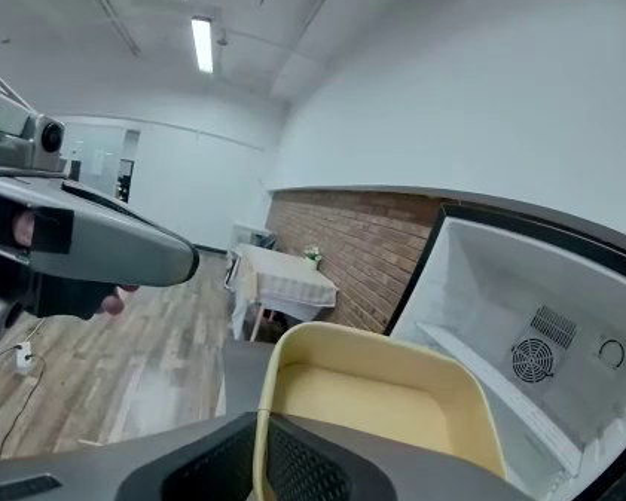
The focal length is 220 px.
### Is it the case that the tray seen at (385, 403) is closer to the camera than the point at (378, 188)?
yes

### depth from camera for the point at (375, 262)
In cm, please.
~133.2 centimetres

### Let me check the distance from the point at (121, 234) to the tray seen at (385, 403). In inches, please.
~7.6 inches

